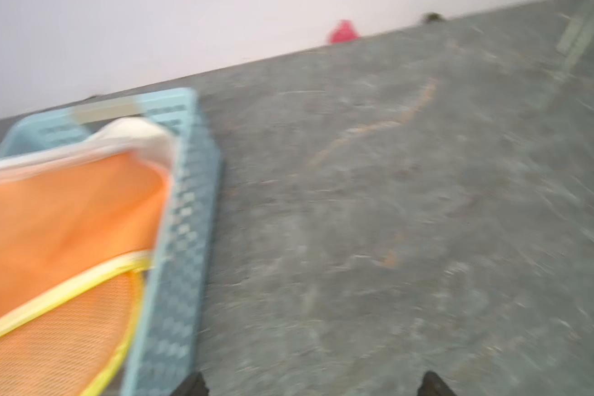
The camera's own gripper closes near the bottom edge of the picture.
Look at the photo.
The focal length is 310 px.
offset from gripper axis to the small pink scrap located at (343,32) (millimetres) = right: 41 / up: 113
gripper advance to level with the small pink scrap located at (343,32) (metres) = 0.408
